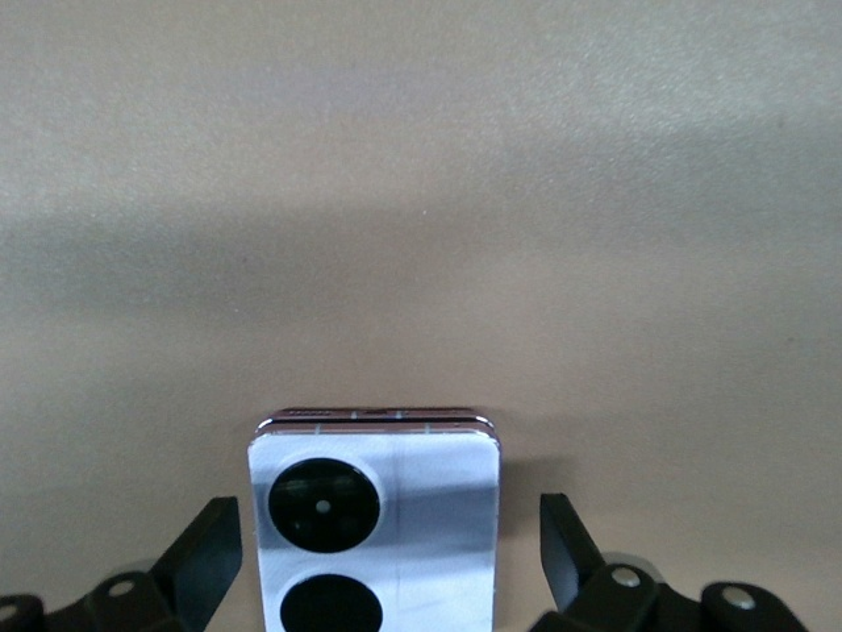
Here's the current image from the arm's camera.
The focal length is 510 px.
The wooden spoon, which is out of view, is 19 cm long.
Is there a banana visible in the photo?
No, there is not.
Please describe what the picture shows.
The picture shows a pale folding phone with two large black camera circles lying on a beige surface between the black jaws of a gripper.
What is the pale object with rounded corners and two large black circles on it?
A folding phone.
How far is the lavender phone at (x=375, y=527) from the end of the gripper fingers? Roughly is fine. Don't use digits.
Sixteen millimetres.
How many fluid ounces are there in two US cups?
16 fluid ounces.
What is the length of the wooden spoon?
The wooden spoon is 19 cm long.
